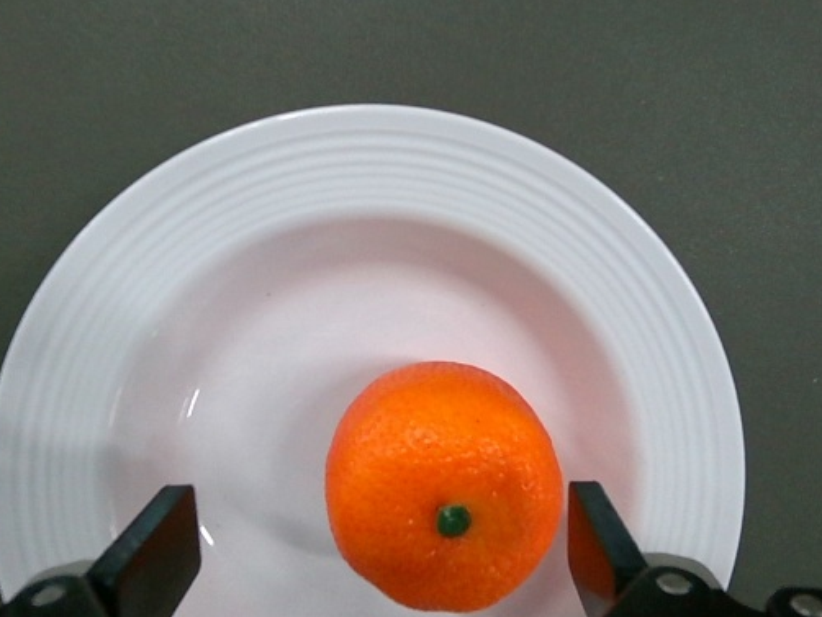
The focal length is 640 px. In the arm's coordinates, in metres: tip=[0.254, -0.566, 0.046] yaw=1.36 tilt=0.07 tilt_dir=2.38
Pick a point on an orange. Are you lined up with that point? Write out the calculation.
Orange: at (444, 483)
Going straight down, the gripper lands at: (386, 524)
Offset right in the image ≈ 0.014 m
Offset up in the image ≈ 0.016 m
Image right, in the arm's axes = (cos(yaw), sin(yaw)) = (cos(1.36), sin(1.36)) = (0.209, 0.978)
Image up, in the arm's axes = (-sin(yaw), cos(yaw)) = (-0.978, 0.209)
Move = offset right · image right + offset up · image up = 0.014 · (0.209, 0.978) + 0.016 · (-0.978, 0.209) = (-0.013, 0.017) m
Goal = tip + move = (0.254, -0.566) + (-0.013, 0.017) = (0.241, -0.549) m
Distance to move = √((-0.013)² + 0.017²) = 0.021 m
Lined up (within 0.02 m)? 0.021 ≥ 0.02, so no
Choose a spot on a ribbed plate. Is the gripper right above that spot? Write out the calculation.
Ribbed plate: at (357, 213)
Going straight down, the gripper lands at: (386, 524)
Offset right in the image ≈ -0.007 m
Offset up in the image ≈ 0.082 m
Image right, in the arm's axes = (cos(yaw), sin(yaw)) = (cos(1.36), sin(1.36)) = (0.209, 0.978)
Image up, in the arm's axes = (-sin(yaw), cos(yaw)) = (-0.978, 0.209)
Move = offset right · image right + offset up · image up = -0.007 · (0.209, 0.978) + 0.082 · (-0.978, 0.209) = (-0.082, 0.010) m
Goal = tip + move = (0.254, -0.566) + (-0.082, 0.010) = (0.172, -0.556) m
Distance to move = √((-0.082)² + 0.010²) = 0.083 m
Lined up (within 0.02 m)? 0.083 ≥ 0.02, so no
